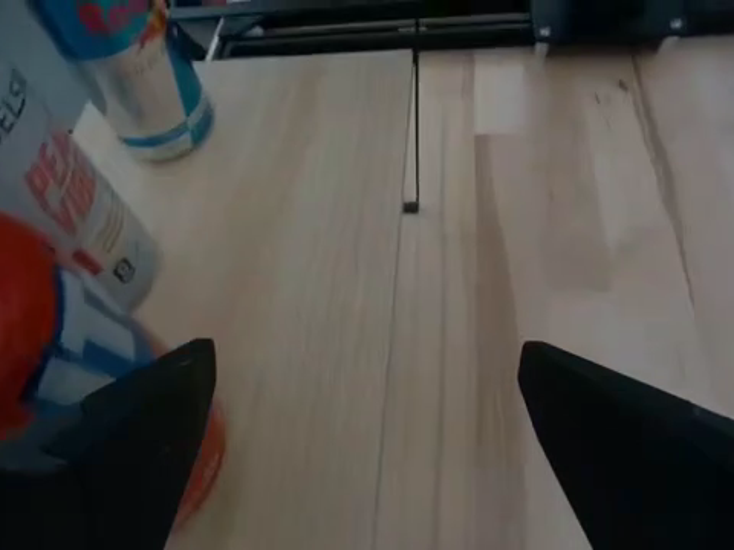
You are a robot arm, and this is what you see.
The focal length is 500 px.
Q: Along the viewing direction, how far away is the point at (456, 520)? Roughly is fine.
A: 29cm
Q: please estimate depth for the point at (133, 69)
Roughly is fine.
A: 21cm
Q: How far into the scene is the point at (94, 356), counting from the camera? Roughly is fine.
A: 10cm
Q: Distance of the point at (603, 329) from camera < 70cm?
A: Yes
